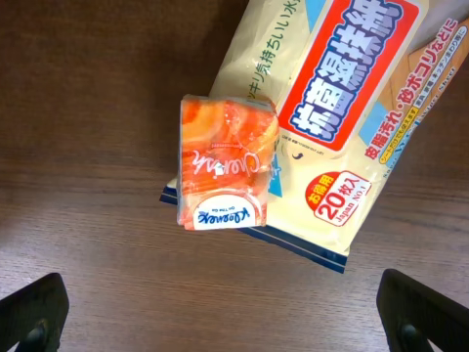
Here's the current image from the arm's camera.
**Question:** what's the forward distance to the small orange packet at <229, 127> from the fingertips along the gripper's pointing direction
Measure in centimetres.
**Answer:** 9.2

